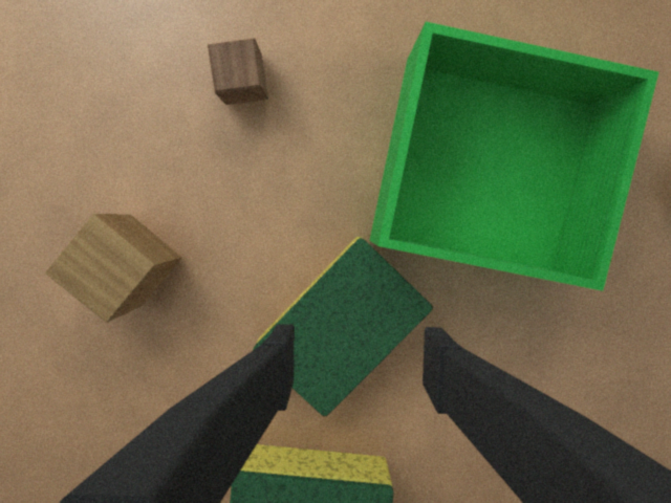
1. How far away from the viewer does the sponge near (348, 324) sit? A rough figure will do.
28 centimetres
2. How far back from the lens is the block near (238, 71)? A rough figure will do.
26 centimetres
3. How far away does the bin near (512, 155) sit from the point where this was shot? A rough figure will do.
29 centimetres
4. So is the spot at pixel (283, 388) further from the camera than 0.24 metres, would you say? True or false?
false
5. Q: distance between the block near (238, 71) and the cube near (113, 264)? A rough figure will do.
14 centimetres
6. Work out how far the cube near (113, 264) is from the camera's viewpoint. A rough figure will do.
25 centimetres
